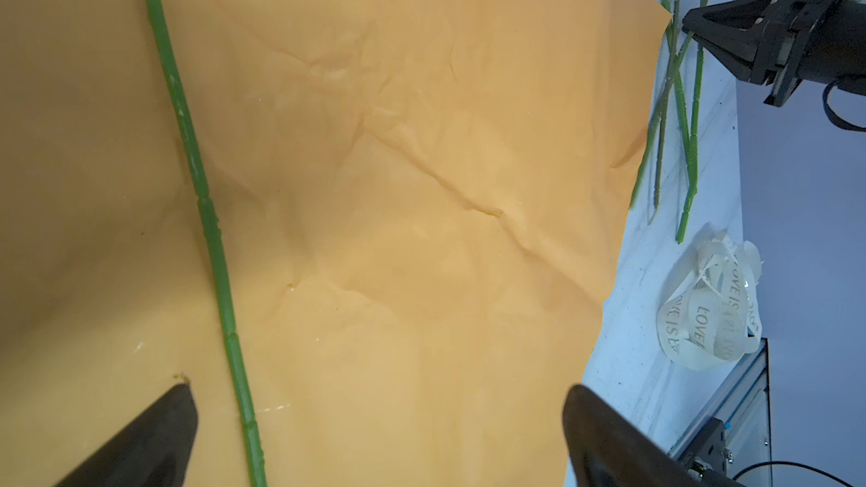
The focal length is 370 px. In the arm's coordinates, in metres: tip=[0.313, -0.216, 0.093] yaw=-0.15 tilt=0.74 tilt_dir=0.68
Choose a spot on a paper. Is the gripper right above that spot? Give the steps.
Paper: at (416, 31)
Spot straight below the gripper: (288, 334)
Offset right in the picture ≈ 0.065 m
Offset up in the picture ≈ 0.138 m
Picture right, in the arm's axes = (cos(yaw), sin(yaw)) = (cos(-0.15), sin(-0.15)) = (0.989, -0.149)
Picture up, in the arm's axes = (-sin(yaw), cos(yaw)) = (0.149, 0.989)
Move = offset right * picture right + offset up * picture up = 0.065 * (0.989, -0.149) + 0.138 * (0.149, 0.989) = (0.085, 0.127) m
Target = tip + move = (0.313, -0.216) + (0.085, 0.127) = (0.398, -0.089) m
Distance to move = sqrt(0.085^2 + 0.127^2) = 0.153 m
Lined up (within 0.02 m)? 0.153 >= 0.02, so no
